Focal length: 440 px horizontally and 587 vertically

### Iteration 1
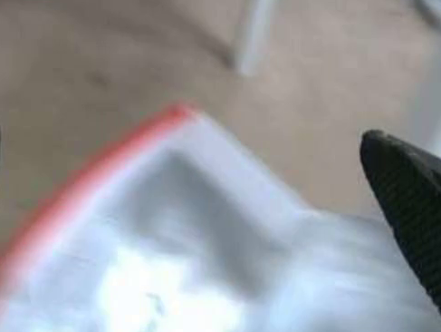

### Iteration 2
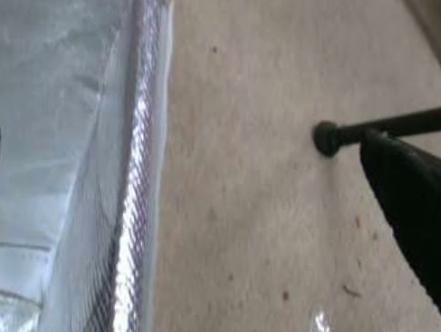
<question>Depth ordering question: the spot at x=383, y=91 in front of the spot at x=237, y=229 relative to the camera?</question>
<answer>no</answer>
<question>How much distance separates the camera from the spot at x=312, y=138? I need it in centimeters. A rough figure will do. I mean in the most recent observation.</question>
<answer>47 cm</answer>
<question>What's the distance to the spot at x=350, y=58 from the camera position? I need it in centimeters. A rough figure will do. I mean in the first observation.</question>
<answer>109 cm</answer>
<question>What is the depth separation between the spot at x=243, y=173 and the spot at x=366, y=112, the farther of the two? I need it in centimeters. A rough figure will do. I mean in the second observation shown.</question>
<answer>10 cm</answer>
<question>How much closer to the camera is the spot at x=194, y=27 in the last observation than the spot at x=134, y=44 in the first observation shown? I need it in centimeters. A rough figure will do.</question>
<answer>41 cm</answer>
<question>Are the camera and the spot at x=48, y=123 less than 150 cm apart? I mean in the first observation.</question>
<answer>yes</answer>
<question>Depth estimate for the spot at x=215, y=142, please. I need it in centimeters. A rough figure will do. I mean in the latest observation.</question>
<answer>42 cm</answer>
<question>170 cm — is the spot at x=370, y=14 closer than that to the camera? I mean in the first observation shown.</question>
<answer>yes</answer>
